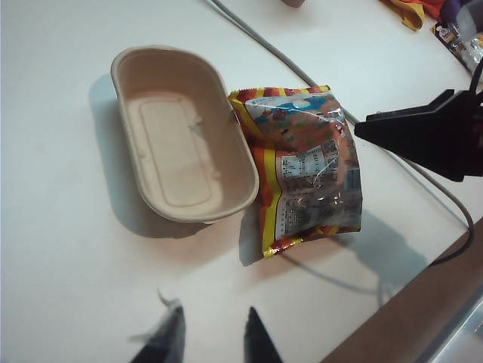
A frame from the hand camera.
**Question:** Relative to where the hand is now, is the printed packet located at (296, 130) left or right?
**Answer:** right

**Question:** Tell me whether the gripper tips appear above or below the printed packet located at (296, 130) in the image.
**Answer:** below

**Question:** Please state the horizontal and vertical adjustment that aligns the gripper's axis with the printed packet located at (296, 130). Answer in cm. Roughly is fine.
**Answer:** 5 centimeters right and 4 centimeters down

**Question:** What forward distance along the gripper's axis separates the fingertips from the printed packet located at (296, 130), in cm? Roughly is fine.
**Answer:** 26 centimeters

